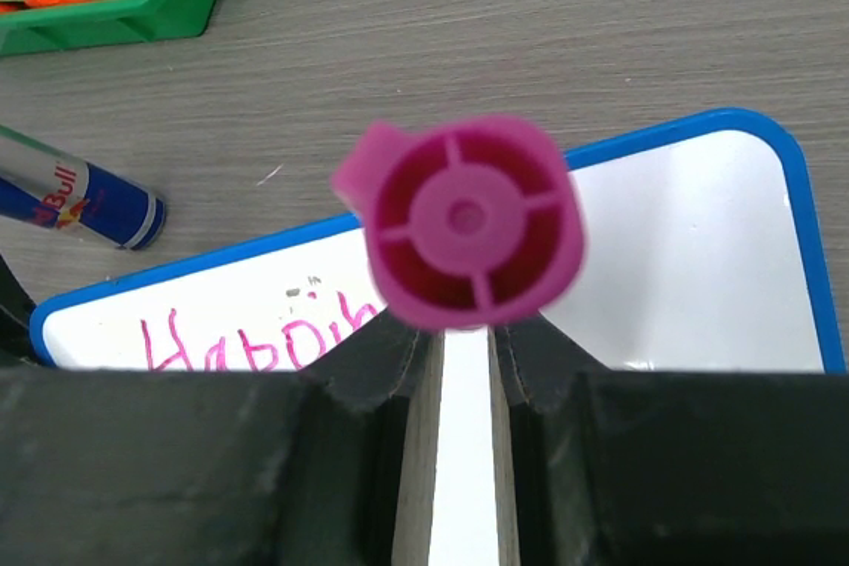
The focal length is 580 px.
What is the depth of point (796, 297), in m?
0.165
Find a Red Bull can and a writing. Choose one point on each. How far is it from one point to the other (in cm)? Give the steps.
Red Bull can: at (57, 191), depth ~ 36.5 cm
Writing: at (298, 343), depth ~ 21.1 cm
Offset across the image ~ 21.1 cm
Depth offset = 36.5 - 21.1 = 15.4 cm
Total distance = sqrt(offset across the image**2 + depth offset**2) = sqrt(21.1**2 + 15.4**2) = 26.1 cm
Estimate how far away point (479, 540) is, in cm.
22.1
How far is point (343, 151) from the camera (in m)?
0.397
